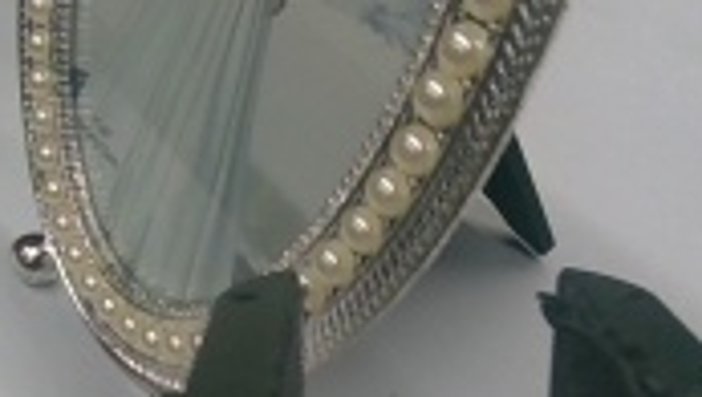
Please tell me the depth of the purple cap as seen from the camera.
I don't see any purple cap in this image.
